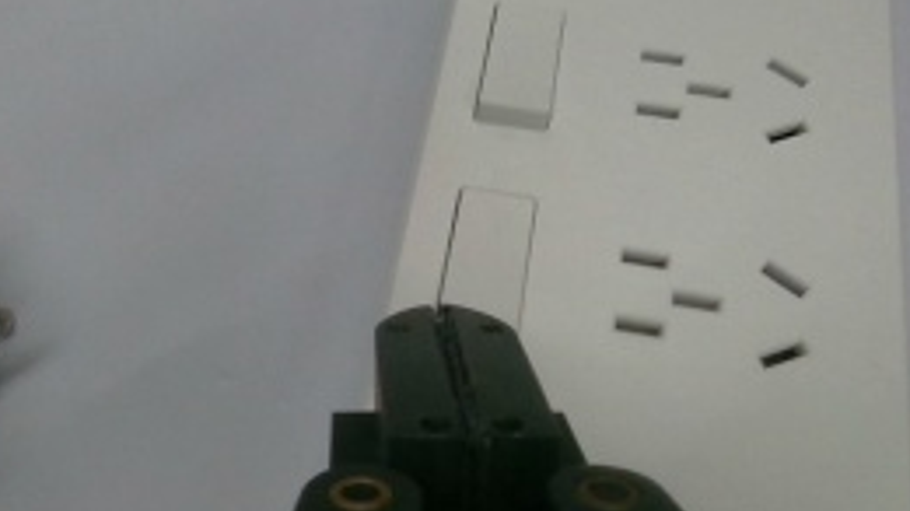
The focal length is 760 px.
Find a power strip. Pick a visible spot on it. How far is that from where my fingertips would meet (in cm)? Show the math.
Where the fingertips would meet: pixel (425, 379), depth: about 11.4 cm
Power strip: pixel (656, 197), depth: about 13.5 cm
Ahead = object depth - fingertip depth = 13.5 - 11.4 = 2.1 cm
Right of the fingertips: about 4.3 cm
Down from the fingertips: about -3.1 cm
Total distance = sqrt(ahead^2 + right^2 + down^2) = sqrt(2.1^2 + 4.3^2 + (-3.1)^2) = 5.7 cm
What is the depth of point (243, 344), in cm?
15.5
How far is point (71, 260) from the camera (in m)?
0.164
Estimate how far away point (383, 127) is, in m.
0.173
